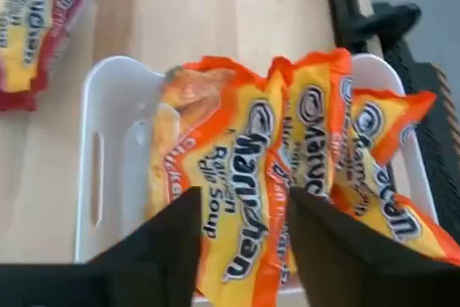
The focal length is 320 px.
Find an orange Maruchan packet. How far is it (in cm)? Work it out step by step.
Position in the image: (386, 113)
Edges: (391, 158), (393, 94)
Size in the image = sqrt((393 - 391)^2 + (158 - 94)^2) = 64 px
Physical size: about 3.9 cm
Distance from the camera = focal length * physical size / size in the image = 320 * 3.9 / 64 = 19.5 cm
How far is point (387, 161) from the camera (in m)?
0.184
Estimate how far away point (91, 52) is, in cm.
28.2
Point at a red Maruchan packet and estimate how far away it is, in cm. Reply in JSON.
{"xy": [12, 36], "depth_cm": 22.6}
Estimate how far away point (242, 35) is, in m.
0.302
